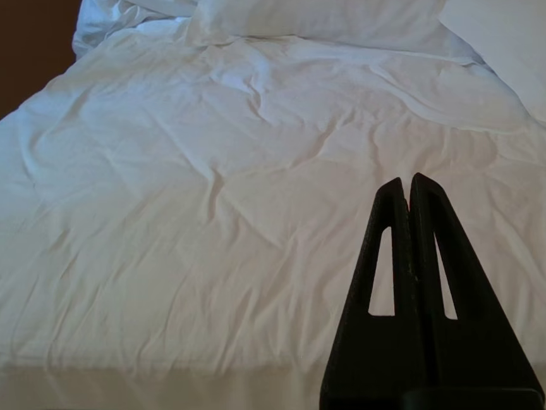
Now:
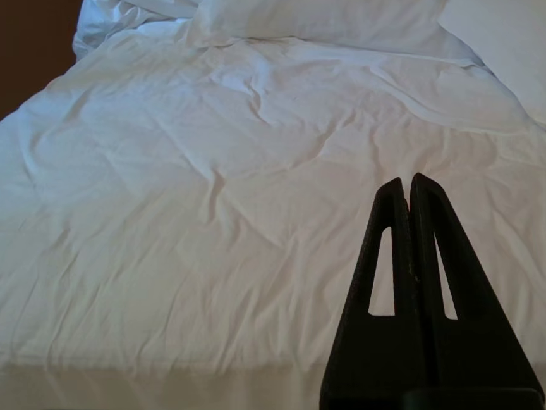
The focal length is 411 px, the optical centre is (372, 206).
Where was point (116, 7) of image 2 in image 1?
[115, 6]
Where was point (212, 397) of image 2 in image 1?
[212, 397]
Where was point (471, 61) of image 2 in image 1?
[472, 59]
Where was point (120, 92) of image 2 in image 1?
[119, 91]
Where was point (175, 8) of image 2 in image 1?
[175, 7]
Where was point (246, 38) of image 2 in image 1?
[246, 37]
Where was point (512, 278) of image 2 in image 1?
[513, 278]
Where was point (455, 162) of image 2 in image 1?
[456, 161]
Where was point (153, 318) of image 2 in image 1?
[152, 318]
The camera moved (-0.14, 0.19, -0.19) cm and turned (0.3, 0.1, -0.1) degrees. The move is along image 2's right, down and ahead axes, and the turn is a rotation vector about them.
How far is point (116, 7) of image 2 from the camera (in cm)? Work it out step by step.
Match in image 1: (115, 6)
Lens distortion: small
With the camera's turn undone = (115, 6) rotated by (-0.3, -0.1, 0.1) degrees = (115, 8)
Parallax in x = 115 - 116 = -1 px, too small to triangulate
Depth by eye ~ 116.3 cm
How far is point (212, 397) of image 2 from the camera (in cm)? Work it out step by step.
Match in image 1: (212, 397)
Lens distortion: small
With the camera's turn undone = (212, 397) rotated by (-0.3, -0.1, 0.1) degrees = (210, 399)
Parallax in x = 210 - 212 = -2 px, too small to triangulate
Depth by eye ~ 46.4 cm
